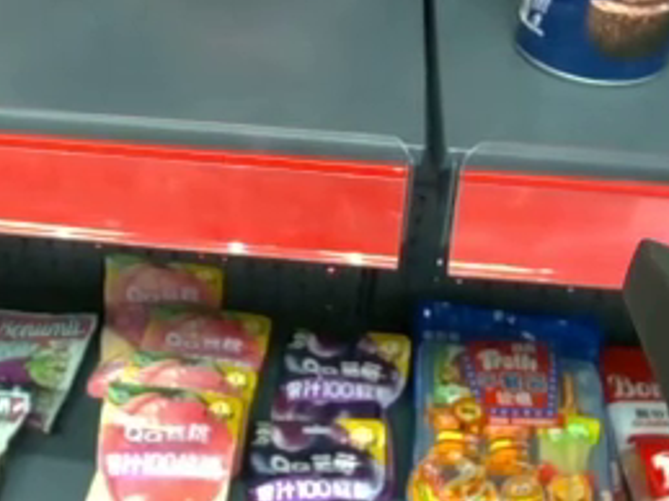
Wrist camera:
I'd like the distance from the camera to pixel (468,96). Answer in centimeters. 37.1
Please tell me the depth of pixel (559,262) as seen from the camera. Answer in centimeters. 34.0
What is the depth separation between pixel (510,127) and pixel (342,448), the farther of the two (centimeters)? 33.8
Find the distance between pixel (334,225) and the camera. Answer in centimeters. 33.7
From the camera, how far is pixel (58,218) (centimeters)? 33.9
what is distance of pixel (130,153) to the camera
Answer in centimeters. 33.2
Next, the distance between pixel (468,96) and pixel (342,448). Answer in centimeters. 39.5
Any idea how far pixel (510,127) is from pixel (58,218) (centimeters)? 18.6
